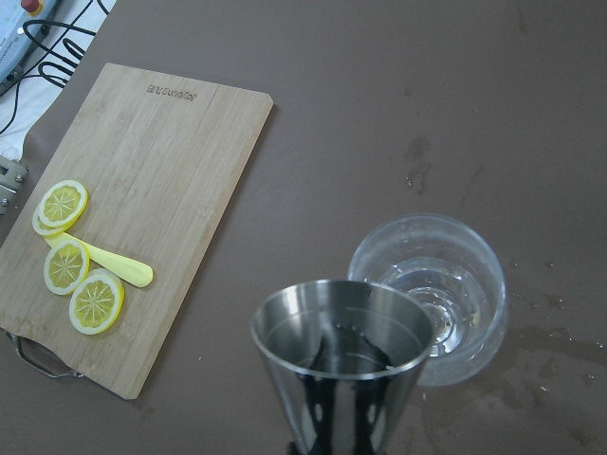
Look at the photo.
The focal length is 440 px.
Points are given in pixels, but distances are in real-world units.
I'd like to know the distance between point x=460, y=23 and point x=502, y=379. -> approx 34.3 cm
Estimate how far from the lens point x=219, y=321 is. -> 41.1 cm.
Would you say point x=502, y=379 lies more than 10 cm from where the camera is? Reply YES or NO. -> YES
